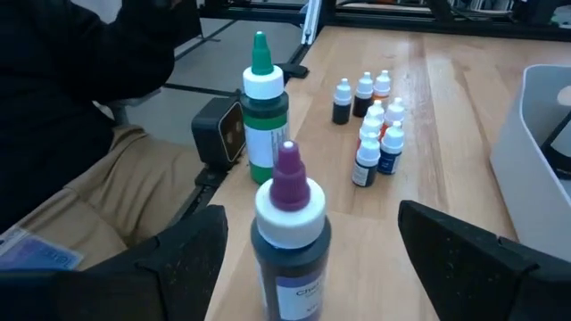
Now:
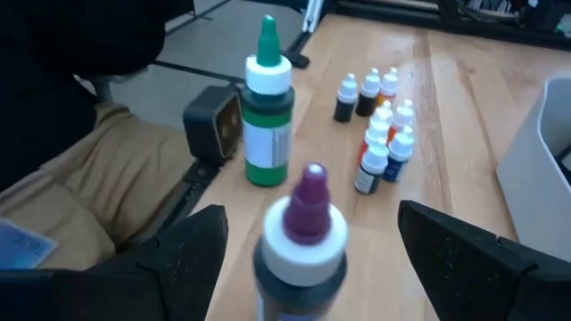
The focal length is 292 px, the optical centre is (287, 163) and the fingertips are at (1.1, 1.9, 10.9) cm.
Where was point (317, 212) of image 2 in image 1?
[295, 181]
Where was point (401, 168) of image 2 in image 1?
[396, 161]
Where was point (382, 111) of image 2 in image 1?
[373, 109]
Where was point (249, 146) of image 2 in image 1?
[251, 148]
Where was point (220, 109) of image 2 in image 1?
[224, 116]
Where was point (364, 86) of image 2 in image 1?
[358, 89]
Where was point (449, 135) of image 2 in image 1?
[443, 128]
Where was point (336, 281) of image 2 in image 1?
[323, 245]
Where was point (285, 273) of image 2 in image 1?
[275, 237]
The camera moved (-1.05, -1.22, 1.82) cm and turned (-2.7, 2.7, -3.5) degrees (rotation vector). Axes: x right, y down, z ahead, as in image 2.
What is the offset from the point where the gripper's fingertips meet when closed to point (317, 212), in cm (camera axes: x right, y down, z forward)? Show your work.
Same point in image 1: (295, 181)
Lens distortion: small
With the camera's turn undone = (295, 181) rotated by (2.7, -2.7, 3.5) degrees = (281, 167)
Shift in y = 167 - 212 = -45 px
Pixels from centre = 167 - 163 = 4 px
Depth = (focal length × move down - pixels from centre × move ahead) / shift = (292 × (-1.22) - 4 × 1.82) / (-45) = (-356.24 - 7.28) / (-45) = -363.52 / (-45) = 8.1 cm
Right of the camera = (x - centre x) × depth / focal length = (317 - 287) × 8.1 / 292 = 0.8 cm
Down from the camera = (y - centre y) × depth / focal length = (212 - 163) × 8.1 / 292 = 1.4 cm
From the fingertips = (right, down, depth) - fingertips = (0.8, 1.4, 8.1) - (1.1, 1.9, 10.9) = (-0.3, -0.5, -2.8) cm
Between the fingers? maybe
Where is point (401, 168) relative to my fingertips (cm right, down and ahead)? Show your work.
Same point in image 1: (396, 161)
Lens distortion: small
With the camera's turn undone = (396, 161) rotated by (2.7, -2.7, 3.5) degrees = (381, 154)
Shift in x = 381 - 401 = -20 px
Pixels from centre = 381 - 287 = 94 px
Depth = (focal length × move right - pixels from centre × move ahead) / shift = (292 × (-1.05) - 94 × 1.82) / (-20) = (-306.6 - 171.08) / (-20) = -477.68 / (-20) = 23.9 cm
Right of the camera = (x - centre x) × depth / focal length = (401 - 287) × 23.9 / 292 = 9.3 cm
Down from the camera = (y - centre y) × depth / focal length = (168 - 163) × 23.9 / 292 = 0.4 cm
From the fingertips = (right, down, depth) - fingertips = (9.3, 0.4, 23.9) - (1.1, 1.9, 10.9) = (8.2, -1.5, 13.0) cm
Between the fingers? no
